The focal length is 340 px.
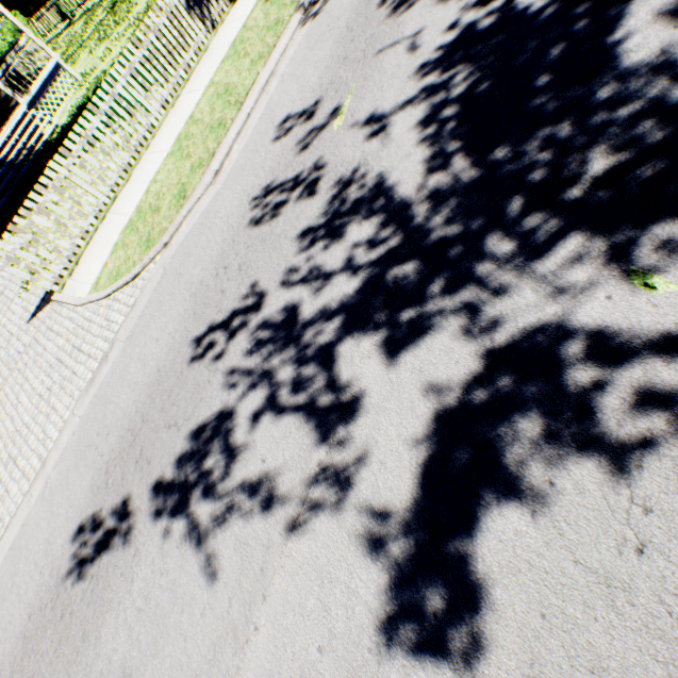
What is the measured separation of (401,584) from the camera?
2.56 m

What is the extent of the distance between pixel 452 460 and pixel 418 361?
0.88 metres

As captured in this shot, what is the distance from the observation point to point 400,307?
341 cm

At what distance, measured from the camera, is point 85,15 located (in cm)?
2302

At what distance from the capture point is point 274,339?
407cm

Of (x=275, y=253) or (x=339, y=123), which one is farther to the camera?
(x=339, y=123)

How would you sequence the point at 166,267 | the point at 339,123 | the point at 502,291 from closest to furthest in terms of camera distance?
the point at 502,291
the point at 339,123
the point at 166,267

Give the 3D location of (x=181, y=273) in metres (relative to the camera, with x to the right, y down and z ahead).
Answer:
(-2.58, -1.08, 5.58)

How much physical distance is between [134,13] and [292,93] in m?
16.4

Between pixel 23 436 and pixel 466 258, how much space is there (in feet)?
25.5

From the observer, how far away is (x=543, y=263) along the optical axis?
9.54ft

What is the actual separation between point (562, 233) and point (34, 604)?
7403mm

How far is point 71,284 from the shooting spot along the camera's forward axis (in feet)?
24.3

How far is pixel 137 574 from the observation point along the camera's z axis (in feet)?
12.4

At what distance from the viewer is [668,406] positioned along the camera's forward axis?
2211 millimetres

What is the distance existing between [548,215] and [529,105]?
142 cm

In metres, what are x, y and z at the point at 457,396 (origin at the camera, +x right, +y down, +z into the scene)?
(0.99, 0.48, 2.85)

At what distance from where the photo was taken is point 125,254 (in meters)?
6.64

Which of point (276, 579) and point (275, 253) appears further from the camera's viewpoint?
point (275, 253)

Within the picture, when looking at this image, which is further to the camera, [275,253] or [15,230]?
[15,230]

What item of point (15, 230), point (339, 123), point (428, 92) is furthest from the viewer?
point (15, 230)

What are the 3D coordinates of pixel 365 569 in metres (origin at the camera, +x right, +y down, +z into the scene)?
(0.21, 1.83, 2.71)

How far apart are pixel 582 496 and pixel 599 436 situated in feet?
1.36
